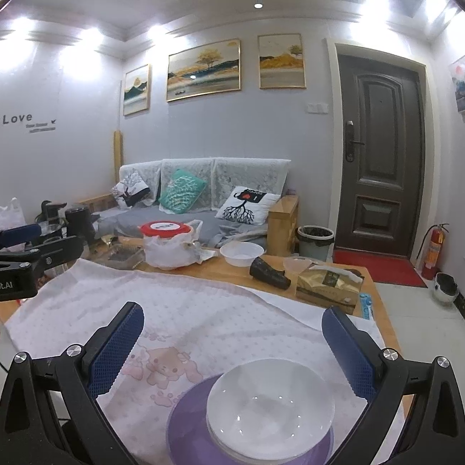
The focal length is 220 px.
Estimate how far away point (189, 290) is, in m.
0.565
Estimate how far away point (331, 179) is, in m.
1.645
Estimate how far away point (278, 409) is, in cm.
18.3
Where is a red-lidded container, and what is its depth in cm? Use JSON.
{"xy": [165, 230], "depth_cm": 67.1}
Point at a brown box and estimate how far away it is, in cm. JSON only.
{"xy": [326, 286], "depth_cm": 46.7}
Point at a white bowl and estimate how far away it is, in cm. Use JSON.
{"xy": [270, 409], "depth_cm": 18.5}
